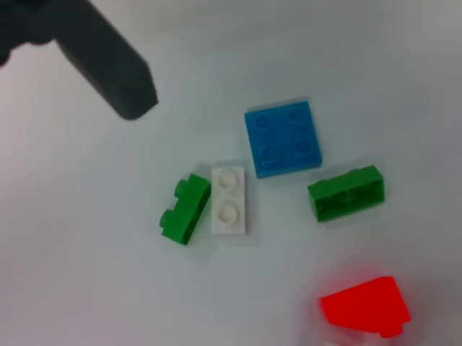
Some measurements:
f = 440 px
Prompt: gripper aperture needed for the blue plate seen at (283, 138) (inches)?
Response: 1.2 inches

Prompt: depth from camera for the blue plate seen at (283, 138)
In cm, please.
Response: Somewhere near 20.5 centimeters.

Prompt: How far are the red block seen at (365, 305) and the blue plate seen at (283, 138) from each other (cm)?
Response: Best guess: 8.1 centimeters.

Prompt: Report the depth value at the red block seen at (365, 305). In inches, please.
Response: It's roughly 7.1 inches from the lens.

